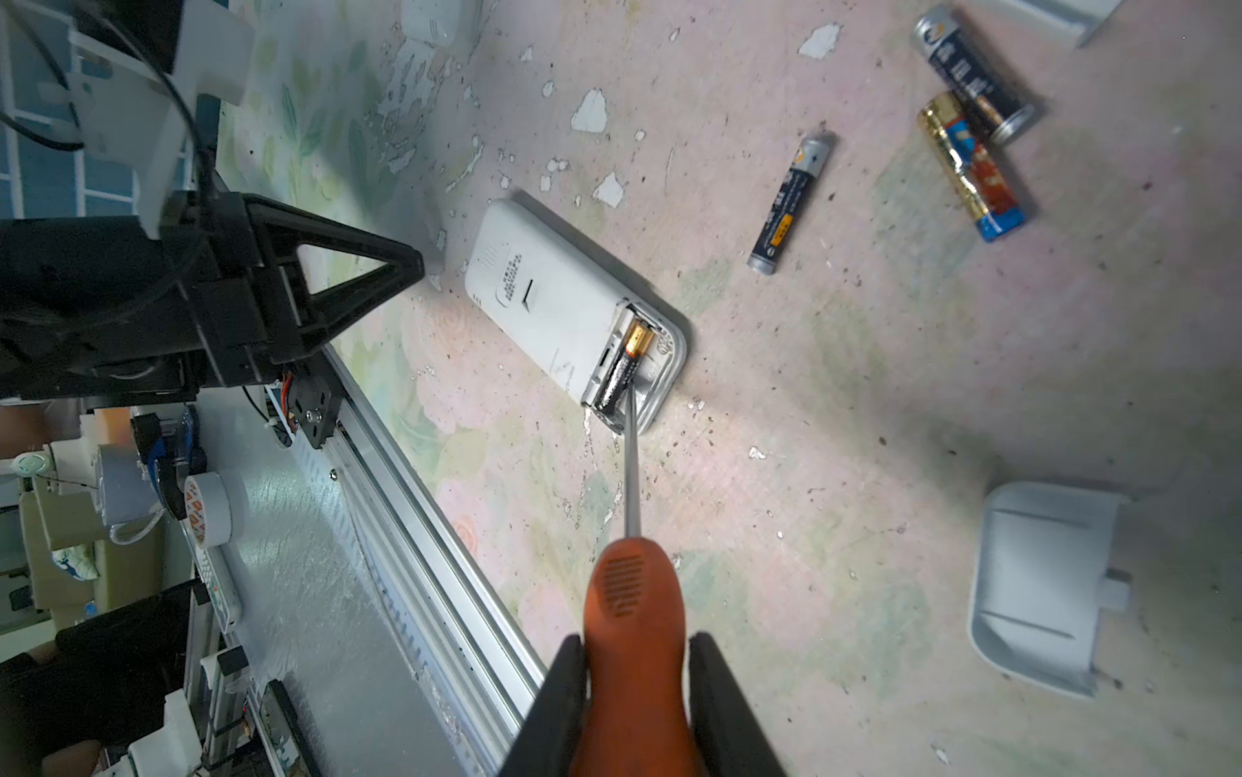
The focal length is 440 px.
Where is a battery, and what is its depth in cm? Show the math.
Position in the image: (968, 163)
Endpoints: (932, 100), (1006, 232)
Apparent size = sqrt((1006 - 932)^2 + (232 - 100)^2) = 151 px
True size: about 4.2 cm
Depth = focal length * true size / apparent size = 440 * 4.2 / 151 = 12.2 cm
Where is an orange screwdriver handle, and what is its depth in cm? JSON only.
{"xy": [636, 732], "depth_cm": 7.2}
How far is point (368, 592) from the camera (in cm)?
37.5
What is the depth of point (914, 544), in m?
0.150
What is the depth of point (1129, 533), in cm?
12.1
